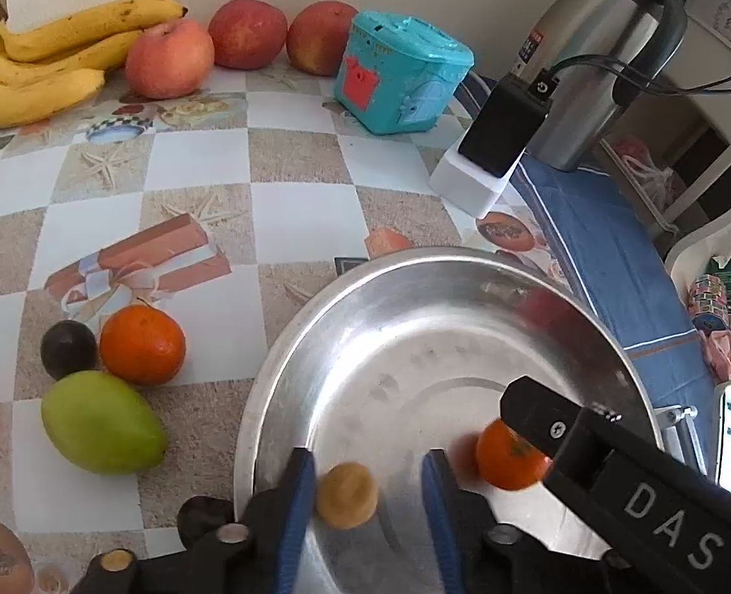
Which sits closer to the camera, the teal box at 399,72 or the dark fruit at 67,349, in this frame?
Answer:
dark fruit
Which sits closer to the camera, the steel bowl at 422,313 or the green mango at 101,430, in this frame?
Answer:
green mango
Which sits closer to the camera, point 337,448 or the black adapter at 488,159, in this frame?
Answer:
point 337,448
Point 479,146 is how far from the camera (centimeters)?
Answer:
25.0
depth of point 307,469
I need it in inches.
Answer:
4.2
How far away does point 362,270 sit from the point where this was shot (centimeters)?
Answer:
17.6
